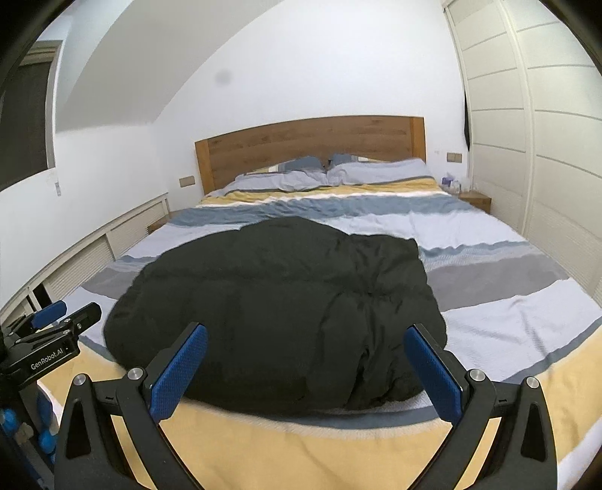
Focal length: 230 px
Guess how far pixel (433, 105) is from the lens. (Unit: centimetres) 138.1 centimetres, roughly.
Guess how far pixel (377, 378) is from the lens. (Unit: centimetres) 20.8 centimetres, roughly.
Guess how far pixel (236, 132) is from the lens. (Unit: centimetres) 159.7 centimetres, roughly.
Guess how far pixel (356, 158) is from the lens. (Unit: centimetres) 155.3 centimetres, roughly.
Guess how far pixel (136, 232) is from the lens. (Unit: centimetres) 152.6 centimetres, roughly.
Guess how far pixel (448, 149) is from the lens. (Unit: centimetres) 154.4 centimetres, roughly.
